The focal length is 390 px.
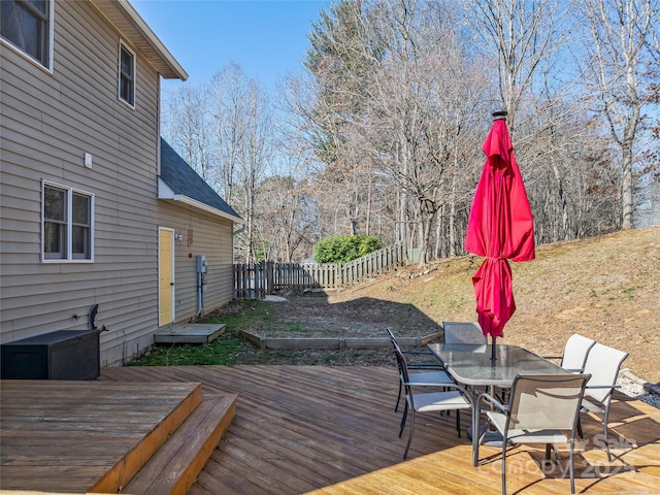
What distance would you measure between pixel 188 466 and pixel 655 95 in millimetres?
17036

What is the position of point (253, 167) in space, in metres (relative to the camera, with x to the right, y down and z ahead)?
(-4.00, -4.16, 20.53)

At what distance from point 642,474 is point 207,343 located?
6266 millimetres

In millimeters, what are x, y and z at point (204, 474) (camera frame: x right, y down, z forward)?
(-839, 1523, 2641)

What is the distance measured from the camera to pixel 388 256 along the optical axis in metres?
14.3

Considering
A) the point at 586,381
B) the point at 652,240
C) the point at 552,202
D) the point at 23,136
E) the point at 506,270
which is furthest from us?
the point at 552,202

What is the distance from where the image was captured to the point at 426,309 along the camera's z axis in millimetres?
10055

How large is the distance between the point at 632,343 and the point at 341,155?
10224mm

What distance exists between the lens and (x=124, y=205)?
6.21 m

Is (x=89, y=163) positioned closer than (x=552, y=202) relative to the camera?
Yes

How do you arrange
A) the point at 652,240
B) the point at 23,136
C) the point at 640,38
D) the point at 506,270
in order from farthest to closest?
the point at 640,38
the point at 652,240
the point at 23,136
the point at 506,270

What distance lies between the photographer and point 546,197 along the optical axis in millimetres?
20641

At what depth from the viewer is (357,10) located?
1510 centimetres

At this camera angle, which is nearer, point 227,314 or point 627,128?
point 227,314

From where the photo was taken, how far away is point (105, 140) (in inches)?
225

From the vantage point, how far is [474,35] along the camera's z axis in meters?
11.5

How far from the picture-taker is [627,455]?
2984mm

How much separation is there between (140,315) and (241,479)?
4.85m

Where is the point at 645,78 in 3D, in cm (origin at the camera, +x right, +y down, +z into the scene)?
(1078, -577, 1349)

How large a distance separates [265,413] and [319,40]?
19357 mm

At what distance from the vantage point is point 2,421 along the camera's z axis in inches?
101

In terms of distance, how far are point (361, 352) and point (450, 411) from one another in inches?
109

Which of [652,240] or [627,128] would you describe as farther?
[627,128]
